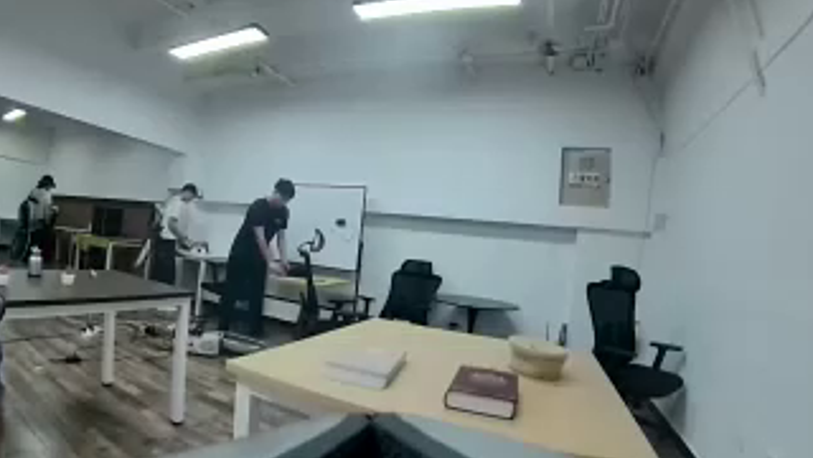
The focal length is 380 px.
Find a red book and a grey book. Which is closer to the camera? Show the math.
Red book: pixel (481, 393), depth ≈ 78.9 cm
Grey book: pixel (369, 367), depth ≈ 90.7 cm
Compare the depths: 78.9 < 90.7
Closer: red book
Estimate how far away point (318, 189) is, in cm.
410.3
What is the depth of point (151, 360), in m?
2.66
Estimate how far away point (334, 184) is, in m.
4.05
